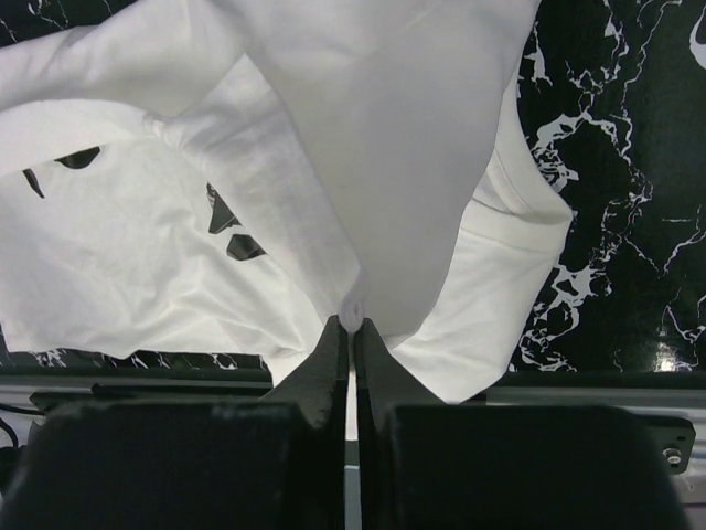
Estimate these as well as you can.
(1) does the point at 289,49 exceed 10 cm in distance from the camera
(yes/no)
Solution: yes
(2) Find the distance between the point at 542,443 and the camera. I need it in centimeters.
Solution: Estimated at 3.2 cm.
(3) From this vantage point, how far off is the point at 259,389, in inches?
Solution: Close to 19.2 in.
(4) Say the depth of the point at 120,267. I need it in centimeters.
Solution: The point at 120,267 sits about 41.4 cm away.
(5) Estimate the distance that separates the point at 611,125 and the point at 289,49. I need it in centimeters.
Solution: It's about 19.0 cm.
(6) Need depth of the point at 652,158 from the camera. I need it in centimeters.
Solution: Estimated at 25.4 cm.
